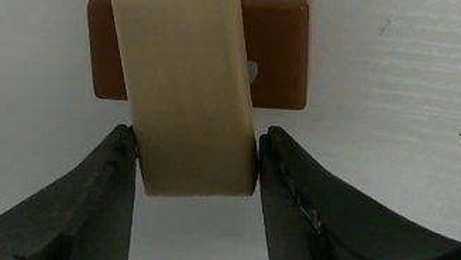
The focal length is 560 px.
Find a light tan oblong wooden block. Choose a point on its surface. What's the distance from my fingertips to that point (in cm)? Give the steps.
Where the fingertips would meet: at (196, 137), depth ≈ 14.9 cm
Light tan oblong wooden block: at (176, 12), depth ≈ 13.0 cm
Ahead = object depth − fingertip depth = 13.0 − 14.9 = -1.9 cm
Right of the fingertips ≈ -0.4 cm
Down from the fingertips ≈ -3.2 cm
Total distance = √(ahead² + right² + down²) = √((-1.9)² + (-0.4)² + (-3.2)²) = 3.7 cm
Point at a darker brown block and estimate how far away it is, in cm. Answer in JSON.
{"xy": [274, 4], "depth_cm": 14.0}
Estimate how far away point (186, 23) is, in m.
0.131
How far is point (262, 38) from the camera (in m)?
0.143
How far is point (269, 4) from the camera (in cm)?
14.0
